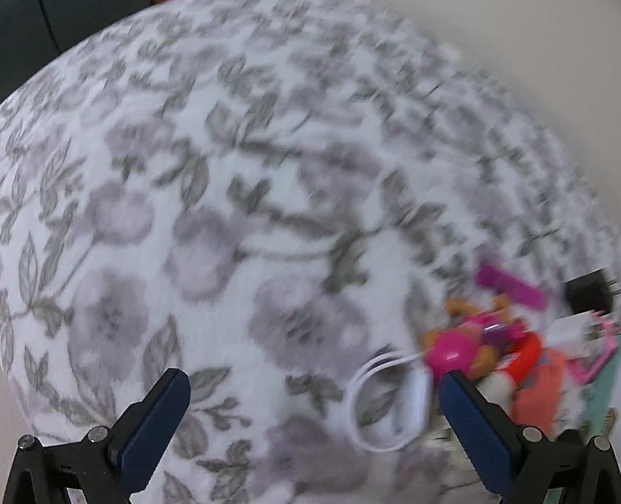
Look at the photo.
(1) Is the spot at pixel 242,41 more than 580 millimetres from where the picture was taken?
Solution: No.
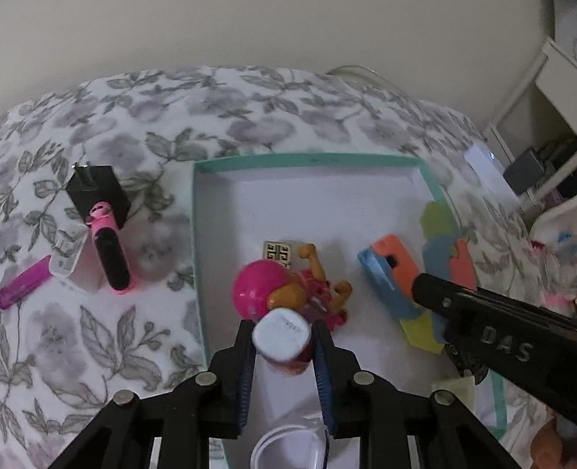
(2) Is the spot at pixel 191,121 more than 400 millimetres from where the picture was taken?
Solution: No.
